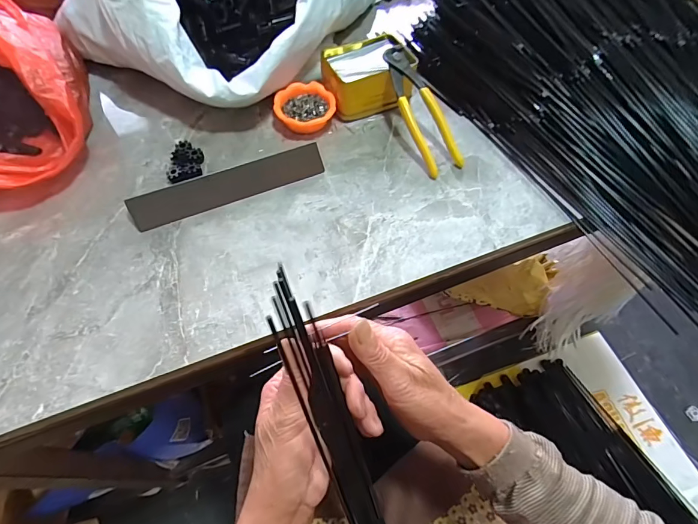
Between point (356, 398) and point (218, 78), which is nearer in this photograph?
point (356, 398)

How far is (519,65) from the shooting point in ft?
1.737

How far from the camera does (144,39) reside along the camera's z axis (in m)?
0.456

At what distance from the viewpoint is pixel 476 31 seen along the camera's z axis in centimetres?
55.8

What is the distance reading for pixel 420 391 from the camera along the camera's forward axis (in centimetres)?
30.5

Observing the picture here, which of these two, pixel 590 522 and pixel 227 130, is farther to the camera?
pixel 227 130

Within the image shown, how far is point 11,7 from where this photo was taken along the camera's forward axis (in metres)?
0.479

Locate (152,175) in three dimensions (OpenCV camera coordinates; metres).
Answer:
(-0.233, -0.103, 0.467)

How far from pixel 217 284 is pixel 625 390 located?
4.120 ft

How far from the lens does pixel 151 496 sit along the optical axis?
0.947 meters

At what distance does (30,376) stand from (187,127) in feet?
1.080

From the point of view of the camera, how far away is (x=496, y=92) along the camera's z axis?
530 mm

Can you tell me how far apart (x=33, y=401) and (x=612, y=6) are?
2.775 ft

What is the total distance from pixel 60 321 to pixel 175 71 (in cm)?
29.5

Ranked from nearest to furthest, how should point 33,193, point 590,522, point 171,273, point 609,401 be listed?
point 590,522 < point 171,273 < point 33,193 < point 609,401

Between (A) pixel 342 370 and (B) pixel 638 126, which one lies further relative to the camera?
(B) pixel 638 126

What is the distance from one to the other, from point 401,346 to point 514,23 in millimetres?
497

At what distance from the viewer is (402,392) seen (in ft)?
0.996

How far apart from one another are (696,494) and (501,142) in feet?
3.749

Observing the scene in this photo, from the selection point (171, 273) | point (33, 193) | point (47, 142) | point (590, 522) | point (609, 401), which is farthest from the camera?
point (609, 401)

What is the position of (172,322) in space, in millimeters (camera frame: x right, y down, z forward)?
(-168, 58, 375)

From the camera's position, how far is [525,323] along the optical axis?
109.6 cm

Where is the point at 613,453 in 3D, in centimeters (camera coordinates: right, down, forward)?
(69.5, 50.2, 103.4)
